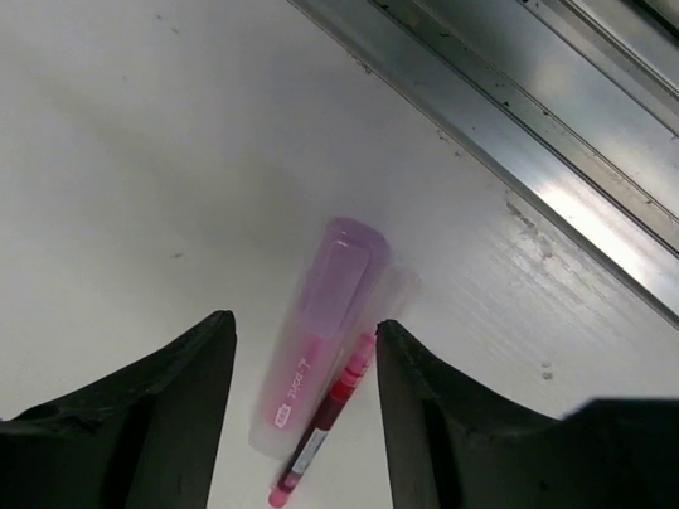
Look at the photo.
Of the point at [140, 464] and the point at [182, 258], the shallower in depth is the point at [140, 464].
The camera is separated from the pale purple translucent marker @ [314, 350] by 201 mm.
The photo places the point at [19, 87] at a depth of 201 mm.
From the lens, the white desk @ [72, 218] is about 216 mm away.
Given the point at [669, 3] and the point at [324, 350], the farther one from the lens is the point at [324, 350].
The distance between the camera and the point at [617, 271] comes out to 181 mm.
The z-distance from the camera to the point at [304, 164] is 189 mm.
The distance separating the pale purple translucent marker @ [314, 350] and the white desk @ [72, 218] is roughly 123 mm.
